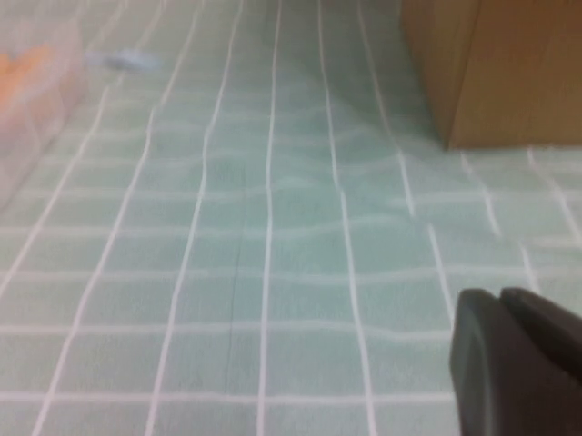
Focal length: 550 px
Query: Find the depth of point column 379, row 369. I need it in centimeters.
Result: 25.8 centimeters
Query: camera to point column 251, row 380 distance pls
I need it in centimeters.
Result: 25.3 centimeters
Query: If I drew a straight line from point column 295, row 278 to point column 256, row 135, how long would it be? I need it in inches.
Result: 6.3 inches
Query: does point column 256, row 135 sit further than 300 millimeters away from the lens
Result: Yes
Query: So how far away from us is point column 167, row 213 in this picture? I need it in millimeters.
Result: 350 millimeters
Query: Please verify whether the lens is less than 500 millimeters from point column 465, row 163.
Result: Yes
